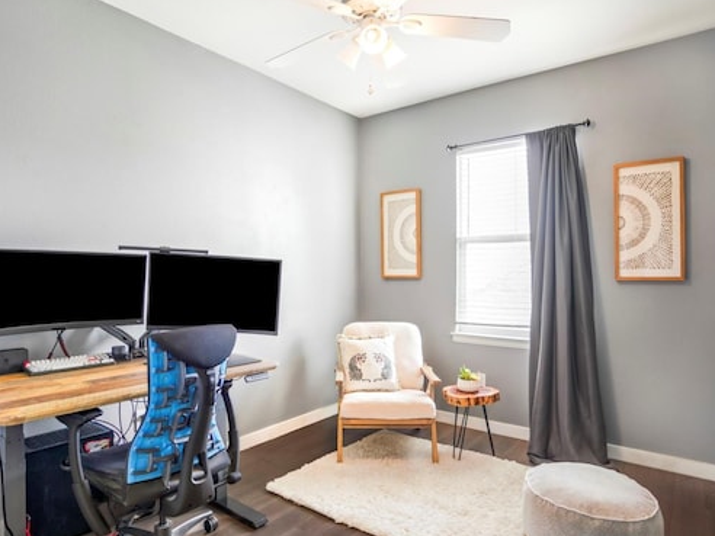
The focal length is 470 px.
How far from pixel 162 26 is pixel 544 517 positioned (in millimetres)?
3408

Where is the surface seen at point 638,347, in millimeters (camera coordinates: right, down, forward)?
(1871, 534, 3187)

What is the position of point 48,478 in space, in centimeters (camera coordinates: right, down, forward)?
(-145, 99, 218)

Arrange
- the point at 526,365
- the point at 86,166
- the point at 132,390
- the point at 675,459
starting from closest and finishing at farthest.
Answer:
the point at 132,390, the point at 86,166, the point at 675,459, the point at 526,365

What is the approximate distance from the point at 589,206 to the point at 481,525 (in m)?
2.22

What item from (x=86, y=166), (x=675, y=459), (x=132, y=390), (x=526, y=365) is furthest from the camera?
(x=526, y=365)

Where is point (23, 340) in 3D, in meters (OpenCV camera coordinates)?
(-1.66, 0.36, 2.30)

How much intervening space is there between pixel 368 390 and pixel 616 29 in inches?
112

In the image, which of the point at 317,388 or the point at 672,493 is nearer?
the point at 672,493

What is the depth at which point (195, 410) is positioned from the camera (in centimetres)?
176

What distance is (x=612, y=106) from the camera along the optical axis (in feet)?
10.8

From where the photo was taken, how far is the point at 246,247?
137 inches

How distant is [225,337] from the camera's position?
179cm

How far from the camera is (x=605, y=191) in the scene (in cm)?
330

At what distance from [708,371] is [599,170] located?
4.74 ft

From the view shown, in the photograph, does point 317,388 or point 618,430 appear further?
point 317,388

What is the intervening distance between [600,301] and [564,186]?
2.76ft

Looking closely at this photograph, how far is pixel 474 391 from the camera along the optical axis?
3.25 m

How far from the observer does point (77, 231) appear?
8.27ft

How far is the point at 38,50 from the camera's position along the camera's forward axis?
238cm

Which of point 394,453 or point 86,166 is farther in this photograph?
point 394,453

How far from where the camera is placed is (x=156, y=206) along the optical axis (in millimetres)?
2899

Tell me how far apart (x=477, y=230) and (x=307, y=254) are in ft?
4.73
